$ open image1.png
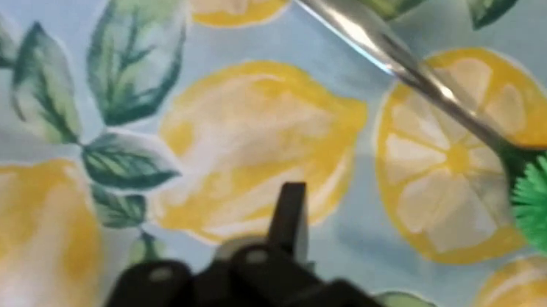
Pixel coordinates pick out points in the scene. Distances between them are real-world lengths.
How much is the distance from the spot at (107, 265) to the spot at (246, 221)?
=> They're about 0.054 meters apart.
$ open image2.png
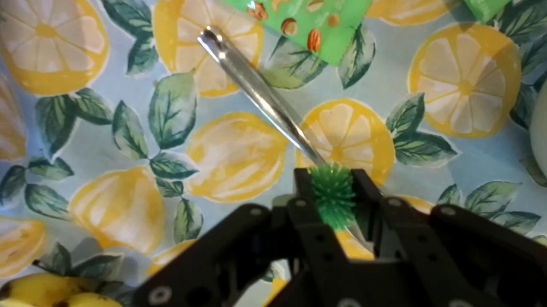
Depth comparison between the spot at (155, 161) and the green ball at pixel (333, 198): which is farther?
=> The spot at (155, 161) is the more distant one.
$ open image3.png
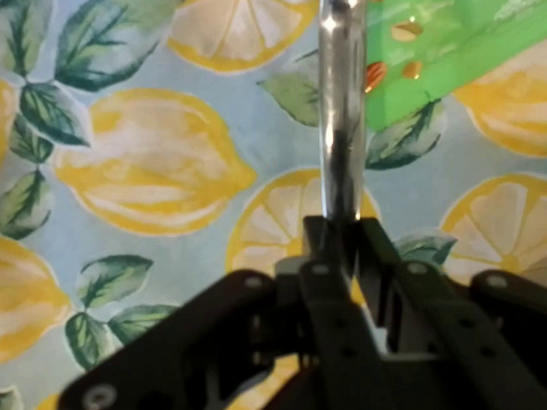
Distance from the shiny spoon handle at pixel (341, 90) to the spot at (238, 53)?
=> The distance is about 0.057 meters.
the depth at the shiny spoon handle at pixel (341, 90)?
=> It's about 0.165 meters away.
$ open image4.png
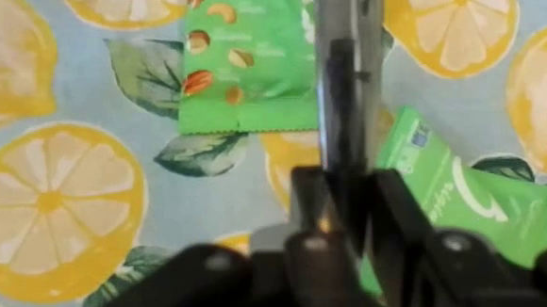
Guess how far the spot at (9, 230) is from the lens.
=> About 0.283 meters from the camera.
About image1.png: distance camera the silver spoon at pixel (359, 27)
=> 0.189 meters from the camera.
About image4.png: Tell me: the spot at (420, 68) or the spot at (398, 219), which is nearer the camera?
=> The spot at (398, 219) is nearer.
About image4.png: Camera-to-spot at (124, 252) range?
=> About 0.288 meters.
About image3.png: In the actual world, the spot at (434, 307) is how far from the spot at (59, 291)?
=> 0.184 meters
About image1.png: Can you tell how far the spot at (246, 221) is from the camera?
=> Roughly 0.210 meters.
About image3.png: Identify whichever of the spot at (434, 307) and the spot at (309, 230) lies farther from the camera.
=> The more distant is the spot at (309, 230).
